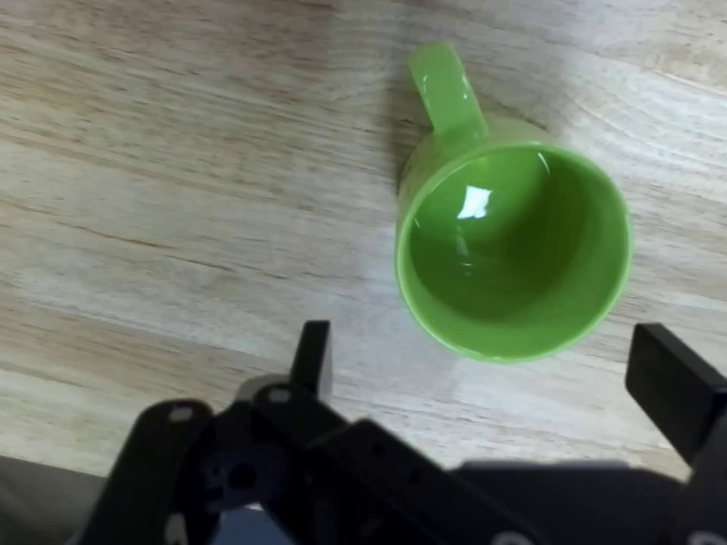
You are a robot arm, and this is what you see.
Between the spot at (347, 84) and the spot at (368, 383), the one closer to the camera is the spot at (347, 84).
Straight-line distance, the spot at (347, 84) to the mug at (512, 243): 11.5 cm.
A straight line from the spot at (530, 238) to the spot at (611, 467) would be 19.4 cm long.
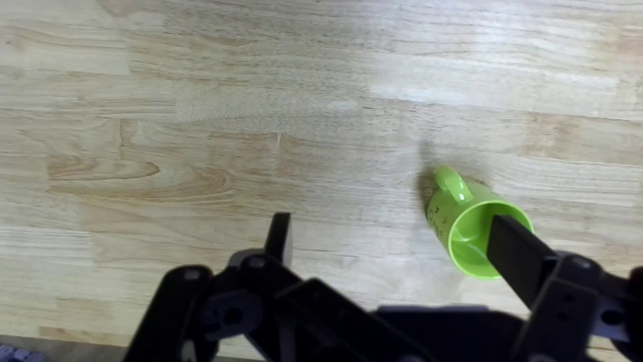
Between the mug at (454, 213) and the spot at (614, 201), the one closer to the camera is the mug at (454, 213).
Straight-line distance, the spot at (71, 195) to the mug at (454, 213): 47.3 cm.
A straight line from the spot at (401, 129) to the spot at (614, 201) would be 27.8 cm long.
